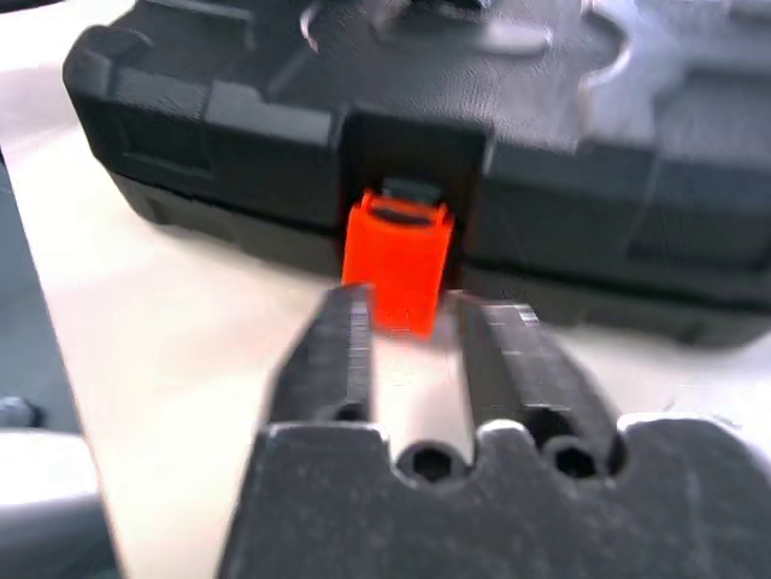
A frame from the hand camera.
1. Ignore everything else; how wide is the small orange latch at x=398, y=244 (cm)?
Around 2.8 centimetres.
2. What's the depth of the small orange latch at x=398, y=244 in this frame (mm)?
Around 128 millimetres.
